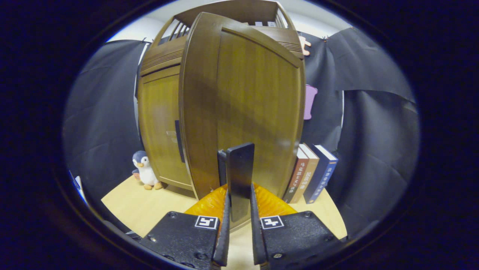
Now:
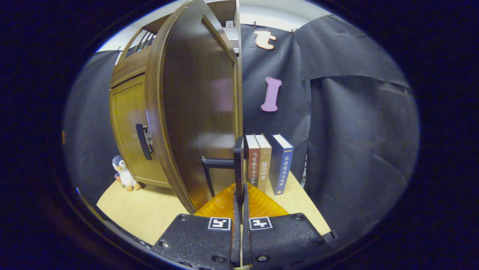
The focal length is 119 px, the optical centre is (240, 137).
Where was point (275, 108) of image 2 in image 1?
[309, 116]
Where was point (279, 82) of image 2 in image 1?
[315, 90]
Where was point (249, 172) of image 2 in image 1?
[291, 181]
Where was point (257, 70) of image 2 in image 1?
hidden
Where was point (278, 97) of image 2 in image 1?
[313, 105]
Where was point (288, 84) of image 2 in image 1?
[323, 93]
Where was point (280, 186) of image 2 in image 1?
[315, 195]
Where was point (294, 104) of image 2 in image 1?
[328, 113]
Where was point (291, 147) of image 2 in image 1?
[335, 159]
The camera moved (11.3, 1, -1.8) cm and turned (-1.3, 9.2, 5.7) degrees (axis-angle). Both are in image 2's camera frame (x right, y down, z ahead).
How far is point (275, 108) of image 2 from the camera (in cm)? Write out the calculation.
Same point in image 1: (309, 116)
Lens distortion: too large to triangulate
Estimated depth ~ 87.4 cm
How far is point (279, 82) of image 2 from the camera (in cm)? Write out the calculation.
Same point in image 1: (315, 90)
Lens distortion: too large to triangulate
Estimated depth ~ 81.2 cm
